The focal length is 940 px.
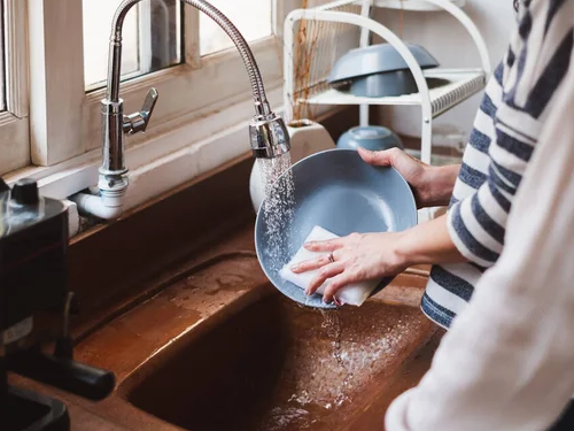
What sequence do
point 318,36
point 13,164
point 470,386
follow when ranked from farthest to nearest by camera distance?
point 318,36 → point 13,164 → point 470,386

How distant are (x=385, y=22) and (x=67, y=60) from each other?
113cm

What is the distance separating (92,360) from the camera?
4.49 feet

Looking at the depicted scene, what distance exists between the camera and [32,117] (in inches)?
58.2

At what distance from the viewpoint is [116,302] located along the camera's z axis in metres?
1.55

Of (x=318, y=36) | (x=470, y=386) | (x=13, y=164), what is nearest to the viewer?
(x=470, y=386)

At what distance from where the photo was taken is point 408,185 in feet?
4.63

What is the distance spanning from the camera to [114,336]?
57.2 inches

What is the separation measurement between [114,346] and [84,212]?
9.0 inches

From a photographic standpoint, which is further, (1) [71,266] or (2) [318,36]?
(2) [318,36]

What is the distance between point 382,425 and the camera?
4.00 feet

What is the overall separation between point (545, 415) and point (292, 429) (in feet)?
2.68

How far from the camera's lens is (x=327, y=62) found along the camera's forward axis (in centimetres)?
222

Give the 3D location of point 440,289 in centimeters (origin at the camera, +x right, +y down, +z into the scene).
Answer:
(18, 9, 108)

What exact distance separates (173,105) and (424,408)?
109 centimetres

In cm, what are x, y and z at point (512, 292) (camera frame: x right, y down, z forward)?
(19, 6, 77)

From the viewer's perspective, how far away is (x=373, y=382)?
1.56m

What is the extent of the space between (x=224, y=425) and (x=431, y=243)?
0.69m

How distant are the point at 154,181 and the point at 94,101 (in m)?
0.18

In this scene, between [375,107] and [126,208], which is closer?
[126,208]

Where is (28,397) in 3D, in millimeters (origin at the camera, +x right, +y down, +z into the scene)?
(-301, 211, 1093)

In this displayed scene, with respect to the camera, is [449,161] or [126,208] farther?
[449,161]

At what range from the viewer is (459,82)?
2.06m
